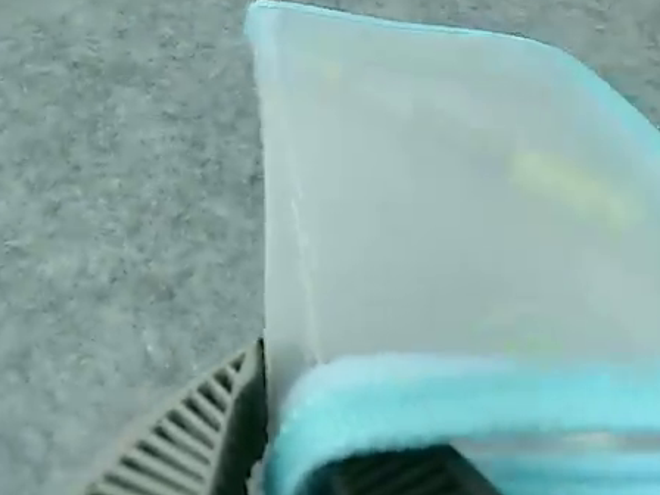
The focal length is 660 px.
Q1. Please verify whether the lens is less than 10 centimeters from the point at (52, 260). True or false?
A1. false

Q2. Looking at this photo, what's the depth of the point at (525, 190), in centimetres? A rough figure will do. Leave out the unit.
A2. 23

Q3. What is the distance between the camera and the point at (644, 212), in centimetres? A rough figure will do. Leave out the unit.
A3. 24

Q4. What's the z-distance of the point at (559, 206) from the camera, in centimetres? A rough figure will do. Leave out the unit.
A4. 23

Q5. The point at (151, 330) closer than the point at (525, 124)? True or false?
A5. true

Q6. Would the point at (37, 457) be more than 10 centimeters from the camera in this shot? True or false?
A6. true

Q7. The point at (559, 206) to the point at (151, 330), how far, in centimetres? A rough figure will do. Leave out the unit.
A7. 14

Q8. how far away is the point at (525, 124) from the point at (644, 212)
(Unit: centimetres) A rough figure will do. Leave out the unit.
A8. 5

